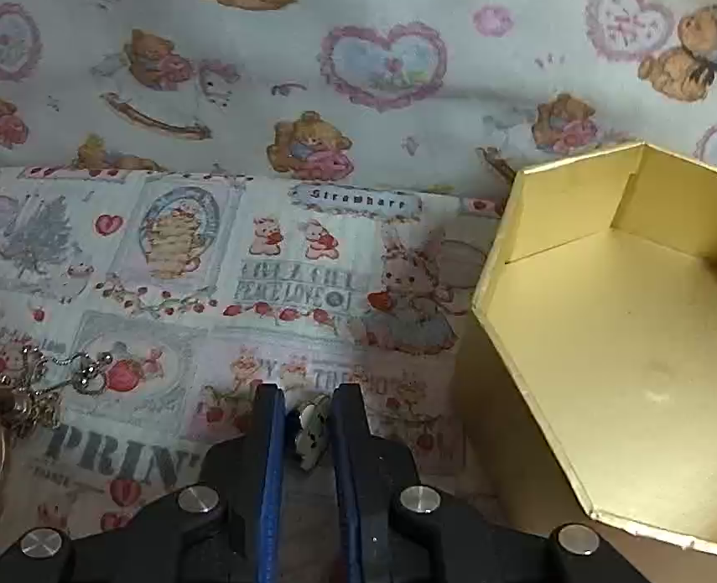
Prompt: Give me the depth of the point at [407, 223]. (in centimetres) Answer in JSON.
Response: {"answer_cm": 16.8}

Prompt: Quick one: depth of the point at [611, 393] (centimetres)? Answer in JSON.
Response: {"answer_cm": 13.2}

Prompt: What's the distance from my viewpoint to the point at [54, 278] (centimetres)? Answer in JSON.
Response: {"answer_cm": 15.0}

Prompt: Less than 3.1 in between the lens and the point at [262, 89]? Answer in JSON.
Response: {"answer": false}

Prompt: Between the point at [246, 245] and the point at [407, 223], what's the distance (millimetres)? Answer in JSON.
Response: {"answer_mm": 53}

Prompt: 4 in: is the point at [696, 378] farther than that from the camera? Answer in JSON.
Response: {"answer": true}

